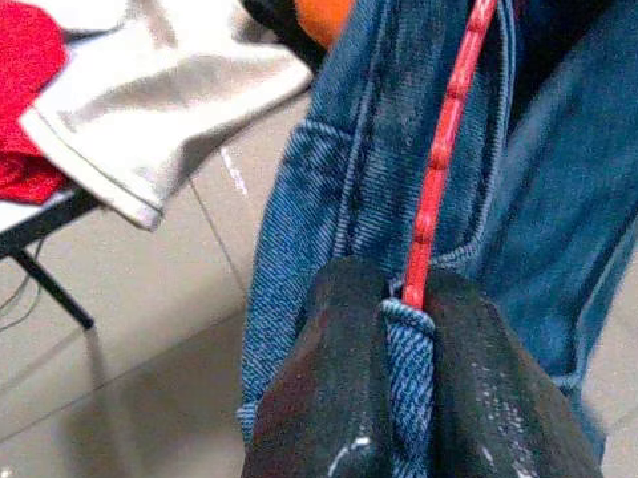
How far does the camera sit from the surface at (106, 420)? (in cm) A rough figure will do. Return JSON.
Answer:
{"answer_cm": 97}
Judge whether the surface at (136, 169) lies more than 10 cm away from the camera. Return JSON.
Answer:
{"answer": true}
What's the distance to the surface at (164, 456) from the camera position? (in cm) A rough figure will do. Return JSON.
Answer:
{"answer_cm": 91}
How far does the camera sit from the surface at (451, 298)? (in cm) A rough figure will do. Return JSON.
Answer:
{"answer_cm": 8}
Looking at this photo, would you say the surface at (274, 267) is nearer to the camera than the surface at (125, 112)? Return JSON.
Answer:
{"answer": true}
